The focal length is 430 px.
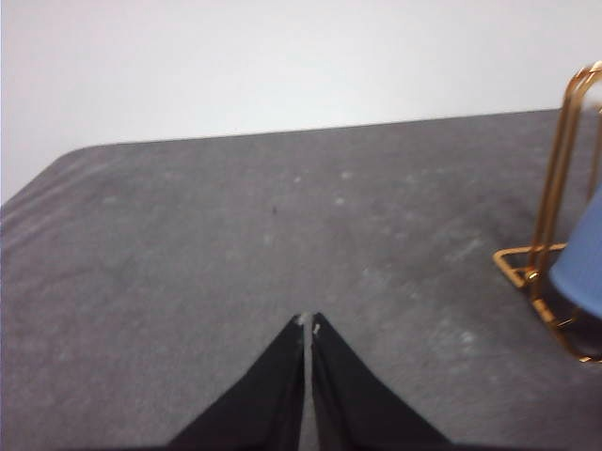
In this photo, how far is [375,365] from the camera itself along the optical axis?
29.0cm

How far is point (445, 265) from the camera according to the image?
0.378 meters

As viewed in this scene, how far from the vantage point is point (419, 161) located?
576 mm

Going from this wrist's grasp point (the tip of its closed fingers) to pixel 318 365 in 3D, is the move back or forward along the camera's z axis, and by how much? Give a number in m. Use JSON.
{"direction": "back", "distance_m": 0.025}

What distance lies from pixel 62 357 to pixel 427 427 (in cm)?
32.0

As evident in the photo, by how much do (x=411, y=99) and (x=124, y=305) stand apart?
21.16 inches

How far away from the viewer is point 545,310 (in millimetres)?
320

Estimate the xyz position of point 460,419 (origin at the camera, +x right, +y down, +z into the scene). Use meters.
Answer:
(0.090, 0.114, 0.253)

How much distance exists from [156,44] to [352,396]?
26.47 inches

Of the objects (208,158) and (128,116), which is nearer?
(208,158)

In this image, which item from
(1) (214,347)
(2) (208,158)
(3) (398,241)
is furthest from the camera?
(2) (208,158)

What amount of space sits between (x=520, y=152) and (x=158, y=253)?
47.7cm

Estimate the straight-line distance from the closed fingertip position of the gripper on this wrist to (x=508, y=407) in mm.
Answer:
196

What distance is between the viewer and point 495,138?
0.626 meters

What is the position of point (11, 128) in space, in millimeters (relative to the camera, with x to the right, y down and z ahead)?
(-473, -156, 683)

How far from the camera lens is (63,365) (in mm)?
307

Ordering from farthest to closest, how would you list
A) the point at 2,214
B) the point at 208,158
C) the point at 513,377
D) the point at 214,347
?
the point at 208,158 → the point at 2,214 → the point at 214,347 → the point at 513,377

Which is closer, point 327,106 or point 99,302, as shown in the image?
point 99,302

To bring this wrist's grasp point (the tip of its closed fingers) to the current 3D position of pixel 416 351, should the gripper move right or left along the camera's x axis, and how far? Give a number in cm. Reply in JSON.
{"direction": "right", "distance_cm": 7.4}

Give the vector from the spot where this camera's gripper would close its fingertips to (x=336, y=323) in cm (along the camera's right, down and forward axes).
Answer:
(2.1, 4.5, 20.2)

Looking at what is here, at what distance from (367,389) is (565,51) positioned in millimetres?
764

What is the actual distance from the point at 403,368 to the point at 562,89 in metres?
0.629

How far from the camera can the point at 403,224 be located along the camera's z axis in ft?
1.445

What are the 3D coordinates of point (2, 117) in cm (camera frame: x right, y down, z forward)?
(-48.2, -17.1, 67.4)

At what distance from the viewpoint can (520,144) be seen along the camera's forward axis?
1.978ft

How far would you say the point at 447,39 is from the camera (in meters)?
0.646

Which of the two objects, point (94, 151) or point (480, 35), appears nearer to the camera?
point (480, 35)
